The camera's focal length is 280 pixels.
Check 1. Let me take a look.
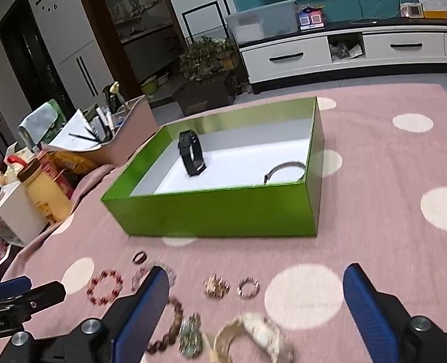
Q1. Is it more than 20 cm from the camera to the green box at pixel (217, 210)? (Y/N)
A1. Y

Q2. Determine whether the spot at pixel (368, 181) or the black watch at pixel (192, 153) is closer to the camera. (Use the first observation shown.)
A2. the spot at pixel (368, 181)

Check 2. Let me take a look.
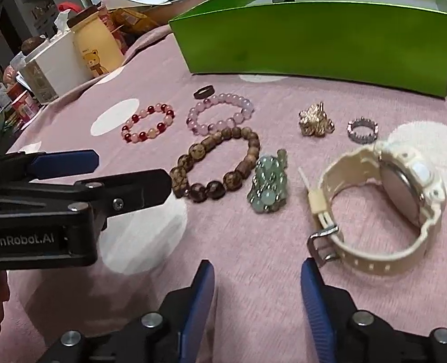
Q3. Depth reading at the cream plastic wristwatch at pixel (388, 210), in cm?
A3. around 12.8 cm

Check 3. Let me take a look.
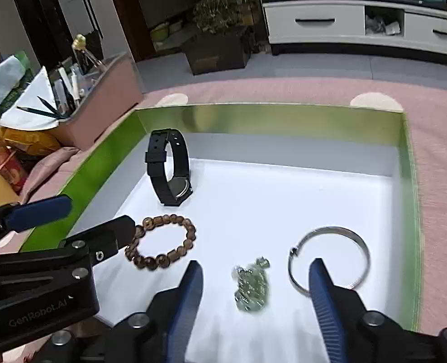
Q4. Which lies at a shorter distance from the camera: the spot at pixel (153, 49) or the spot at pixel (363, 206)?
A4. the spot at pixel (363, 206)

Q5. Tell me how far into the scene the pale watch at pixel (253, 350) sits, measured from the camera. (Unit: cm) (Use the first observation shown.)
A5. around 20.4 cm

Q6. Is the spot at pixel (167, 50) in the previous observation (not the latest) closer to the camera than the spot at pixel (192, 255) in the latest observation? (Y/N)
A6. N

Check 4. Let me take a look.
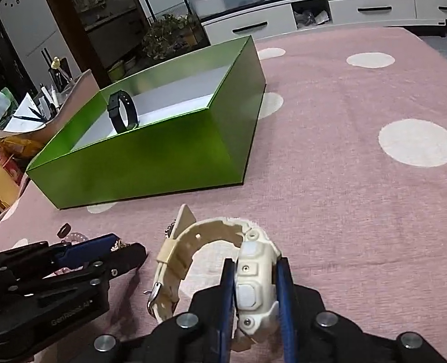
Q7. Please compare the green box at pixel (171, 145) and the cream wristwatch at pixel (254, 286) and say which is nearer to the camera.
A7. the cream wristwatch

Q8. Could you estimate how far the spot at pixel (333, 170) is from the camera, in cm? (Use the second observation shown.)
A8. around 13.5 cm

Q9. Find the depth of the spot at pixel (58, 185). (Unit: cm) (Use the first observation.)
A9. around 53.8 cm

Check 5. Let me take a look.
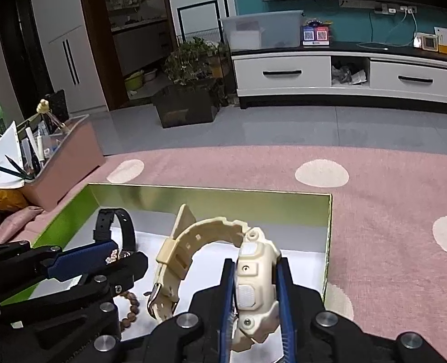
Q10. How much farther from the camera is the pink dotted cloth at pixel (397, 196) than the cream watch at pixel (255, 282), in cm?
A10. around 19.3 cm

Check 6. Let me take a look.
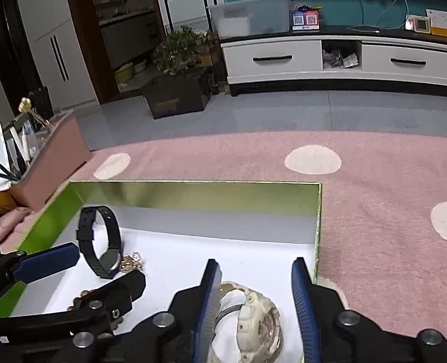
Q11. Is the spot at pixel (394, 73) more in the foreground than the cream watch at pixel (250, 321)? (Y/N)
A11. N

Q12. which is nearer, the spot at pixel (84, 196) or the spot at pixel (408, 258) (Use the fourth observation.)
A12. the spot at pixel (408, 258)

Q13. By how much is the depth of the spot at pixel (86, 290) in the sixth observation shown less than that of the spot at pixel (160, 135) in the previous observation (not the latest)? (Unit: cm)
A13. 148.7 cm

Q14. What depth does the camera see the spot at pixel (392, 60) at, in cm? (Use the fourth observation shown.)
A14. around 31.3 cm

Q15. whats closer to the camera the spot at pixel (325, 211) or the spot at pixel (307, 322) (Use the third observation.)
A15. the spot at pixel (307, 322)

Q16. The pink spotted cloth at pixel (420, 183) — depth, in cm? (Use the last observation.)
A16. around 26.8 cm

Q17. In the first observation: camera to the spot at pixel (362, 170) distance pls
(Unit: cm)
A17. around 33.1 cm

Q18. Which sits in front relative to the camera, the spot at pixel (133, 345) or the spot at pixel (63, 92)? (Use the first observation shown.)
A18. the spot at pixel (133, 345)

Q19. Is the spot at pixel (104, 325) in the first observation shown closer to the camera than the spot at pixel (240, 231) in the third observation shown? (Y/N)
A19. Y

